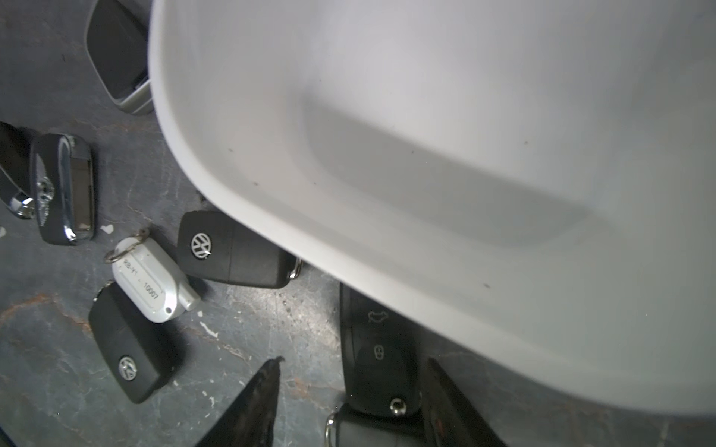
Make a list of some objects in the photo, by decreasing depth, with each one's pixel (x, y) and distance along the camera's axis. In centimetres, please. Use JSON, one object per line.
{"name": "black car key", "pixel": [62, 170], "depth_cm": 15.3}
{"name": "black silver car key", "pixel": [116, 42], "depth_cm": 14.5}
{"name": "white key tag", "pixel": [154, 282], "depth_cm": 14.0}
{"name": "black car key", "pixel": [140, 355], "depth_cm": 13.7}
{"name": "black car key", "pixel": [212, 246], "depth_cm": 12.4}
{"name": "black car key", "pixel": [348, 427], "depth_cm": 11.0}
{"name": "black car key", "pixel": [380, 363], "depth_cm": 10.6}

